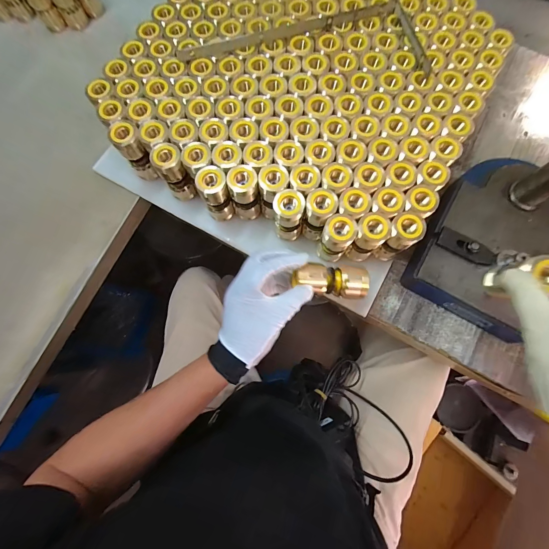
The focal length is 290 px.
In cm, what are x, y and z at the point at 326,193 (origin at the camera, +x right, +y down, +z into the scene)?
(6.6, -10.3, 36.6)

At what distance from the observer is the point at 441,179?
1.245 ft

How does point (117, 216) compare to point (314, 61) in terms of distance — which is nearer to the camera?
point (314, 61)

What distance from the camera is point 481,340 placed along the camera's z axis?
1.382 ft

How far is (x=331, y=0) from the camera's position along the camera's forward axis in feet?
1.48

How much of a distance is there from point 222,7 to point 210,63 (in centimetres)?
11.4

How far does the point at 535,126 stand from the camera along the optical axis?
50.5 centimetres

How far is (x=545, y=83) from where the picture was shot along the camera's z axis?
0.52 m

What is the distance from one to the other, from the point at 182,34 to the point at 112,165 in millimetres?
231

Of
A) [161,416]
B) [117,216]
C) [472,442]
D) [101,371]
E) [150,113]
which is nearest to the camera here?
[161,416]

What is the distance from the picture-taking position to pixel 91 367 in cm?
107.8

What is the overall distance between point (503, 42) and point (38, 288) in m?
0.79

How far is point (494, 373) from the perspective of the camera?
40.9 centimetres

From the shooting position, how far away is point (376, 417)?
513 millimetres

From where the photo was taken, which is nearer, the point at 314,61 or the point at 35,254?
the point at 314,61

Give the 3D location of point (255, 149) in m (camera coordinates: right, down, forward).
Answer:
(-0.026, -0.169, 0.391)

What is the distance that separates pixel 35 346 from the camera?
40.6cm

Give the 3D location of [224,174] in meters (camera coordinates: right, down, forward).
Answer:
(-0.066, -0.132, 0.379)

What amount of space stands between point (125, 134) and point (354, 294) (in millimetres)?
380

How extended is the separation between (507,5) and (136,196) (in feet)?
2.48

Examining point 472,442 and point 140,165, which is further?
point 472,442

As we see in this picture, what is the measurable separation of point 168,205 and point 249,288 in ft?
0.80

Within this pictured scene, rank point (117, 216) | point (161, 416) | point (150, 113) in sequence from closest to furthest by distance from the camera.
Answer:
point (161, 416) < point (150, 113) < point (117, 216)
